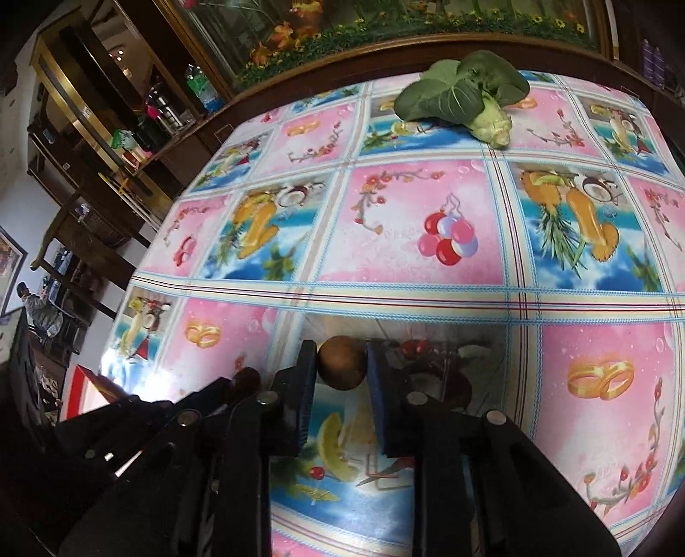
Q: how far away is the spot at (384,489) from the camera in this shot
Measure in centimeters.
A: I'd say 10.2 centimeters.
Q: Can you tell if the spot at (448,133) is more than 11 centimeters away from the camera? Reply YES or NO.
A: YES
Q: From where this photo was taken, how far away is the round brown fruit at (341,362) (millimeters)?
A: Looks like 108 millimeters.
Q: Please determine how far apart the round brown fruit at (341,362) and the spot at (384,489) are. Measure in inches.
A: Approximately 2.9 inches.
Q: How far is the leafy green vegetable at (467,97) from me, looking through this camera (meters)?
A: Roughly 0.168 meters.
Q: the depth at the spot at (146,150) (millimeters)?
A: The camera is 1141 millimeters from the spot at (146,150).
